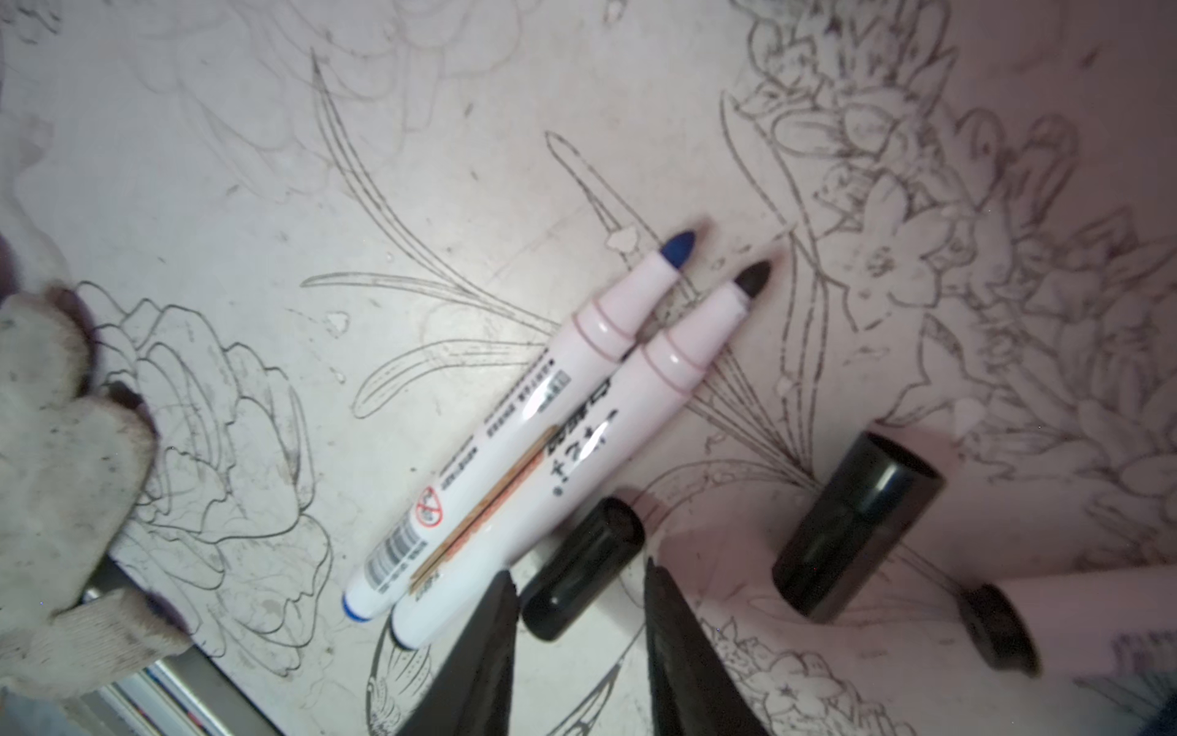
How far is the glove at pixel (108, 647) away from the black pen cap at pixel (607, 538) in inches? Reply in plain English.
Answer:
I'd say 8.6 inches.
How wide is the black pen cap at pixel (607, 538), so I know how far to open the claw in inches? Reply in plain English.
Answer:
Approximately 0.5 inches.
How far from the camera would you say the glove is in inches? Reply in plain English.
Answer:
Maybe 6.5 inches.
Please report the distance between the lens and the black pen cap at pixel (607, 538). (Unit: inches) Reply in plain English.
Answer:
About 3.5 inches.
